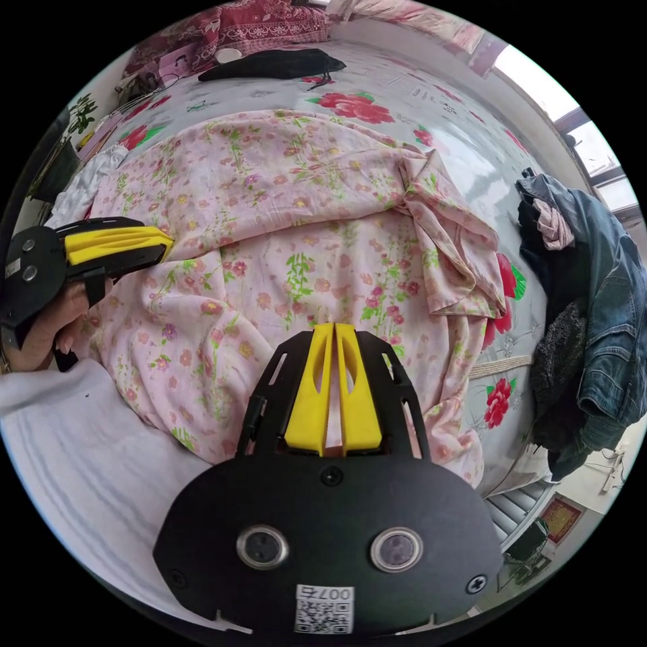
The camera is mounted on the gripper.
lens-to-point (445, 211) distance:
161 mm
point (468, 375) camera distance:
186 mm
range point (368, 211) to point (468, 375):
218 mm
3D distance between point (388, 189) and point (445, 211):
68 mm
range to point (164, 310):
134 mm
